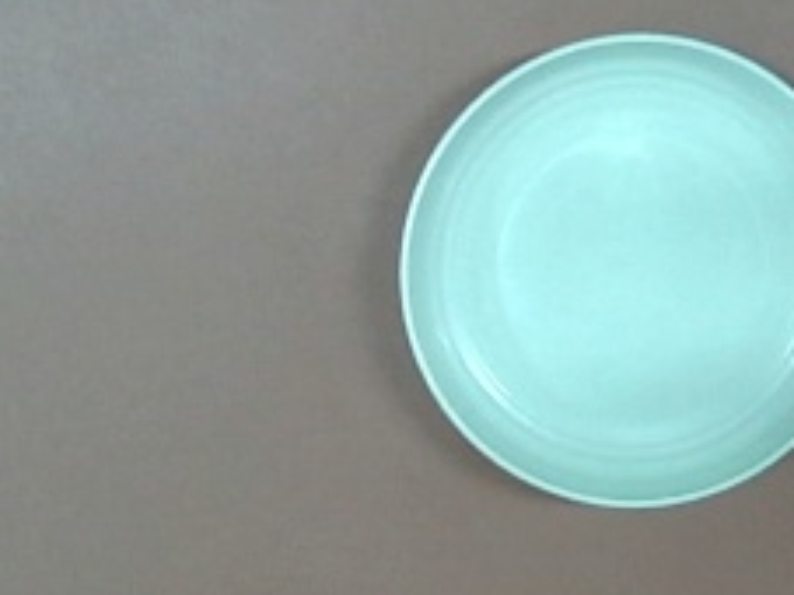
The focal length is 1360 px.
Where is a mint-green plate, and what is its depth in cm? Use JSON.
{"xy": [638, 246], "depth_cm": 54.1}
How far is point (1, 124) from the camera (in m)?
0.530
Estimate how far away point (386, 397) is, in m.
0.552
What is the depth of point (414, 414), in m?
0.554
